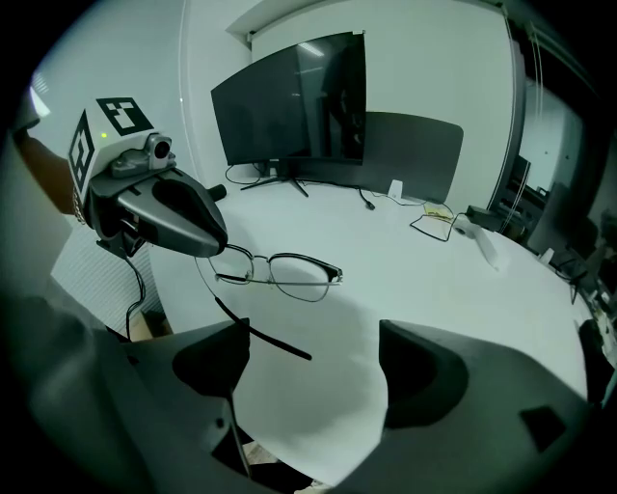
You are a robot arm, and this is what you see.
> Figure out whether the point at (219,142) or the point at (180,285) is nearer the camera. Tell me briefly.
It looks like the point at (180,285) is nearer.
> Please identify which of the point at (329,255) and the point at (354,363) is nearest the camera. Tell me briefly.
The point at (354,363) is in front.
> Which is closer to where the photo was taken from, the point at (260,182) or the point at (296,212)? Tell me briefly.
The point at (296,212) is the nearer one.
> Camera-to-point at (255,259) range? Tell me briefly.
It's about 243 millimeters away.
> The point at (260,182) and the point at (296,212): distance? Tell me briefly.
That's roughly 359 millimeters.
